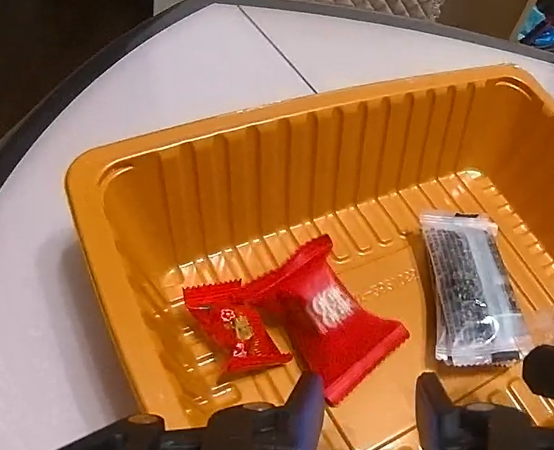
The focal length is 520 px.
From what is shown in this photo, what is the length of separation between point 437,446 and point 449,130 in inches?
9.14

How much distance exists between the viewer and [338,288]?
22.3 centimetres

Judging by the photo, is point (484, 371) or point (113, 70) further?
point (113, 70)

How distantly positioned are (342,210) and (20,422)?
0.20m

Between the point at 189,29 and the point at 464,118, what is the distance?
0.723 ft

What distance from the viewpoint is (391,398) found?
0.741 ft

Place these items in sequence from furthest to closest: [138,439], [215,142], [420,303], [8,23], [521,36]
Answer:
[8,23] → [521,36] → [420,303] → [215,142] → [138,439]

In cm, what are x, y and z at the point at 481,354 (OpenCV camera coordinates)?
(9.3, 6.0, 22.4)

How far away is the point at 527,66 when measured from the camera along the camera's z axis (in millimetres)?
431

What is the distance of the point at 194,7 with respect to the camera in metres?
0.40

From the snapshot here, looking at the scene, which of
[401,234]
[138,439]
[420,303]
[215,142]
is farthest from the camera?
[401,234]

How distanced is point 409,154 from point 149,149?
0.15 m

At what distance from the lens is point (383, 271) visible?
269 millimetres

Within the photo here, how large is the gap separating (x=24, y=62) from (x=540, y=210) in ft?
5.21

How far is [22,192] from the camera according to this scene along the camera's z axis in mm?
277

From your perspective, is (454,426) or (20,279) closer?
(454,426)

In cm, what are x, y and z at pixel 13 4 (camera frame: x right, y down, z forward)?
(-101.3, -81.4, 165.3)

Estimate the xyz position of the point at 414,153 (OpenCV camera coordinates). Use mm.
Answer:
(78, -42, 292)

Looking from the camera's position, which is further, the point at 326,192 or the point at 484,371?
the point at 326,192

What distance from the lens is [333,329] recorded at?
0.22 meters

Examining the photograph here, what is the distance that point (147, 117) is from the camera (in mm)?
322

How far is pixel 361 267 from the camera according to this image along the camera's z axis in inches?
10.59

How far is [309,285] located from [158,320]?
65 mm
